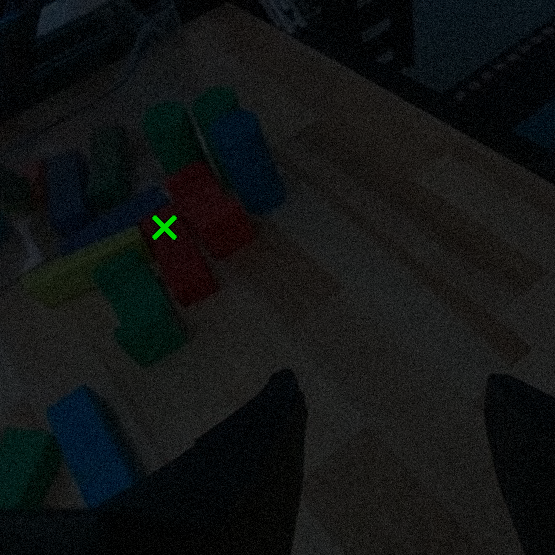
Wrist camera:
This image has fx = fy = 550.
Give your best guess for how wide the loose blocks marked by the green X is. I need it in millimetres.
25
